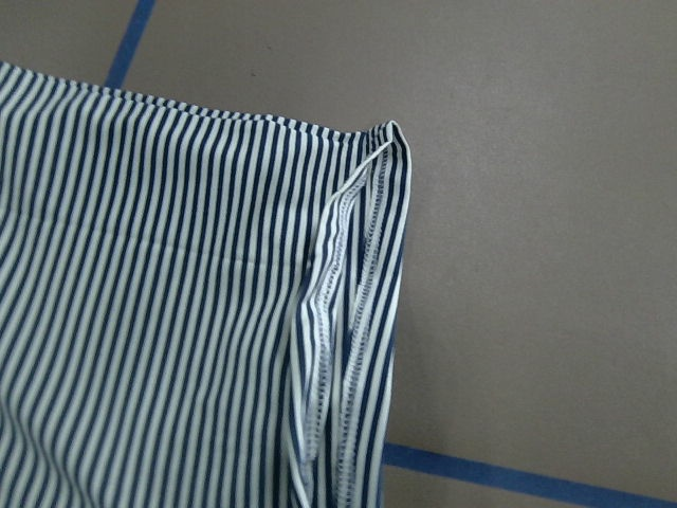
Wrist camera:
checking depth order, the spot at (421, 189) or the spot at (130, 388) nearer the camera?
the spot at (130, 388)

Could you estimate how far the spot at (447, 278) is from the camera?
0.261 metres

Is the camera more than 0.4 metres away from the spot at (72, 248)?
no

Find out if the spot at (605, 477) is farther than 0.2 metres from the camera
yes

Where along the depth axis is the spot at (444, 428), counting from the camera?
0.238 metres

